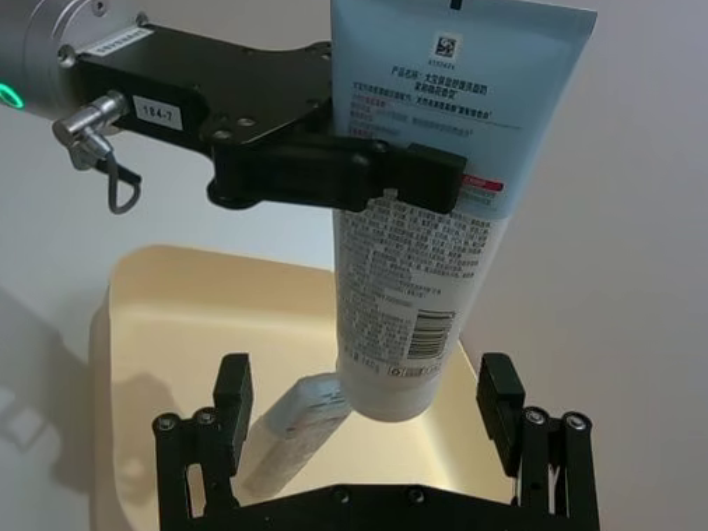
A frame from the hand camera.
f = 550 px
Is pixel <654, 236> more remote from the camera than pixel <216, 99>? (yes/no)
yes

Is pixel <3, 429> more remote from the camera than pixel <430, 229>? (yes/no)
yes

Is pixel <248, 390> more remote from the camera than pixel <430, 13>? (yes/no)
yes

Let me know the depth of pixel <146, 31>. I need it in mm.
152 millimetres

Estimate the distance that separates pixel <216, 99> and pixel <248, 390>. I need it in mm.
85 millimetres

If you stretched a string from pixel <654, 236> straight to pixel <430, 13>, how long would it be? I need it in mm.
390 millimetres

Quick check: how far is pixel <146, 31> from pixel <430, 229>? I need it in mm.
99 millimetres

